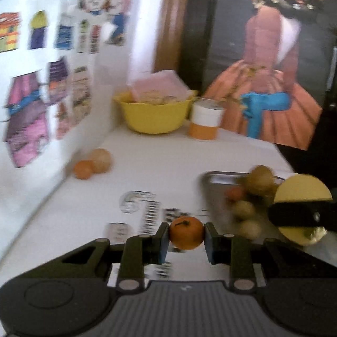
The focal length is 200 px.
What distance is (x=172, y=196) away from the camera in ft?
1.01

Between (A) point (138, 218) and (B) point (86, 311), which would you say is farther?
(A) point (138, 218)

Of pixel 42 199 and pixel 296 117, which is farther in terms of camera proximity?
pixel 296 117

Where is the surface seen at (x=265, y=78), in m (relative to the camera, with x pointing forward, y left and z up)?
(0.705, -0.408, 0.399)

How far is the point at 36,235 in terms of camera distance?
20.3 centimetres

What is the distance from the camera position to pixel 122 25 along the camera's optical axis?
0.40 meters

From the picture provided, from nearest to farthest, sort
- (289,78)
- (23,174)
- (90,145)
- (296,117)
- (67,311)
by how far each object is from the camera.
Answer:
(67,311) → (23,174) → (90,145) → (289,78) → (296,117)

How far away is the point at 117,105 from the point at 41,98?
32.2 cm

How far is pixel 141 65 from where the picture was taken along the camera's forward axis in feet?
1.86

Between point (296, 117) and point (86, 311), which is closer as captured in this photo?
point (86, 311)

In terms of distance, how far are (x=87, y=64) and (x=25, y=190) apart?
9.66 inches

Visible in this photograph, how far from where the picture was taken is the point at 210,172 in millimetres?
358

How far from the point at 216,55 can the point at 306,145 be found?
0.63 meters

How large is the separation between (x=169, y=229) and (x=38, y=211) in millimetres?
218

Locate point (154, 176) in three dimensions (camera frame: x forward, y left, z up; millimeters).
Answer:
(353, 25, -15)

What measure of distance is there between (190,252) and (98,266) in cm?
16.7

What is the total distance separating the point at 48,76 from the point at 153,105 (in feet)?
0.86

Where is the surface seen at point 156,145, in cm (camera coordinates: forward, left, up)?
(46.4, 2.9, 5.5)

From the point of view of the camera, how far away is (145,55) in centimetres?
54.8

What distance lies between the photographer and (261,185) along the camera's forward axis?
0.30 meters

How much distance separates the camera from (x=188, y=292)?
5.3 cm

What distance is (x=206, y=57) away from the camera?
707mm

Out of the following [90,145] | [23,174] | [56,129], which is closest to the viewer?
[23,174]
